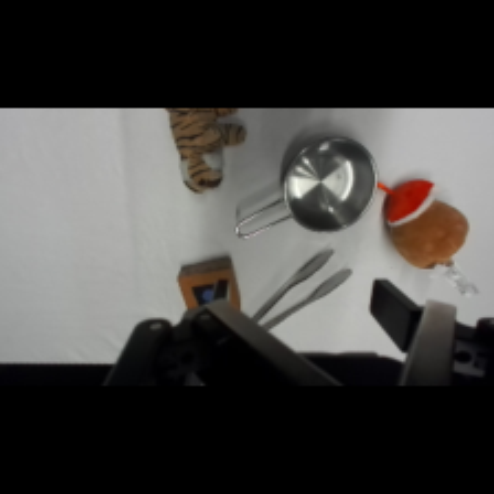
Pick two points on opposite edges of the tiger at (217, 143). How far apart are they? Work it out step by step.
Real size ≈ 9.0 cm
Edge pixels: (180, 151), (243, 139)
Apparent size = √((243 - 180)² + (151 - 139)²) = 64 px
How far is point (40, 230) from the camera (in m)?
0.44
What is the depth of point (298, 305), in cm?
51.3
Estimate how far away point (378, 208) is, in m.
0.45
